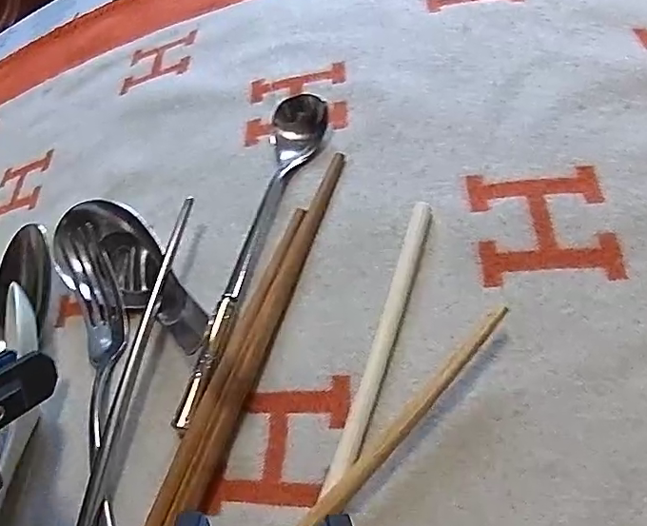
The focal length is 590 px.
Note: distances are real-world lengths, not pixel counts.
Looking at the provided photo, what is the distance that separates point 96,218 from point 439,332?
0.144 m

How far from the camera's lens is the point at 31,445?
0.669 ft

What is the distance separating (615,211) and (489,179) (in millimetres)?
44

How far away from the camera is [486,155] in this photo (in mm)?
200

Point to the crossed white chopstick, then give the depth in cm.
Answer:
[368,396], 16.4 cm

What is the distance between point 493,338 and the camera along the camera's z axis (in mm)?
164

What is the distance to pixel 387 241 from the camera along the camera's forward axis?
195 mm

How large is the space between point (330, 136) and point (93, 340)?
12.4 centimetres

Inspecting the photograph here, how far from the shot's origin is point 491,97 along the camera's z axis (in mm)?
215

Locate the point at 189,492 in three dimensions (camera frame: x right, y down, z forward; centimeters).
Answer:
(-4.0, 6.8, 16.2)

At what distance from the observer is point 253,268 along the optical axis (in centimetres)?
20.8

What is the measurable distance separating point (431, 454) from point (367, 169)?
0.108 meters

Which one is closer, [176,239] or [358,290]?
[358,290]

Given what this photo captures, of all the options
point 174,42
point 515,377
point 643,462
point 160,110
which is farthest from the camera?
point 174,42

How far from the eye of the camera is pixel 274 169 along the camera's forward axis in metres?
0.233

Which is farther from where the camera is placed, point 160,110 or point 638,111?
point 160,110

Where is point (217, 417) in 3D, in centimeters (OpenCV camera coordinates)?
(-3.2, 4.7, 17.3)

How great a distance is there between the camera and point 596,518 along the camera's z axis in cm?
12.7
